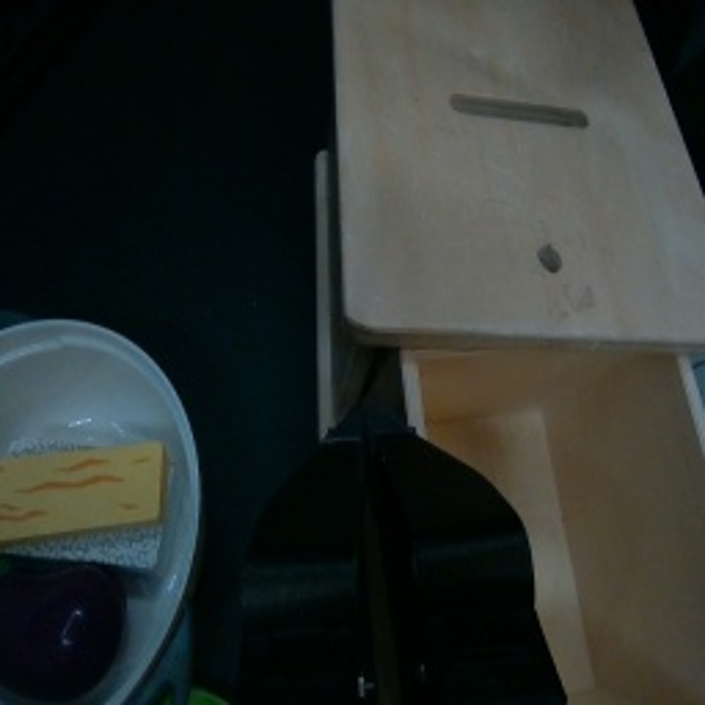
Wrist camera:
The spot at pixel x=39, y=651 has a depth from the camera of 15 centimeters.
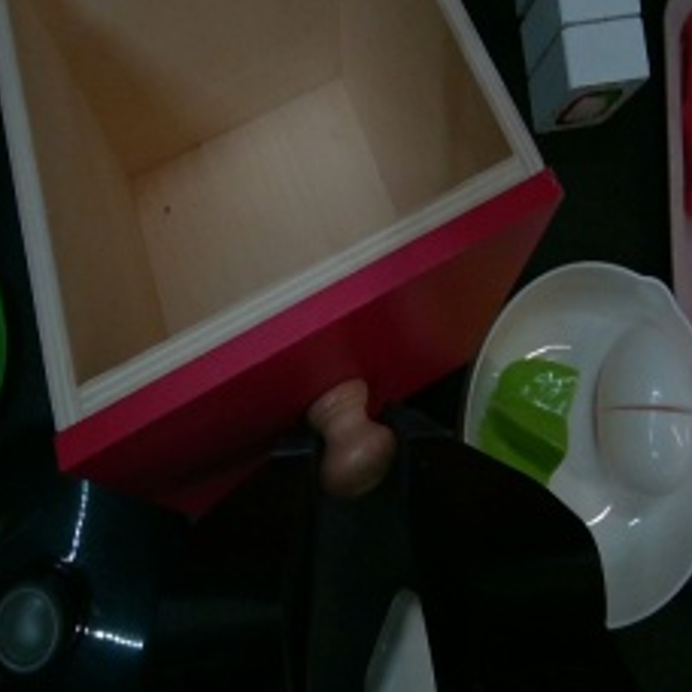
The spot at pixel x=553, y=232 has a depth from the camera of 23 centimeters.
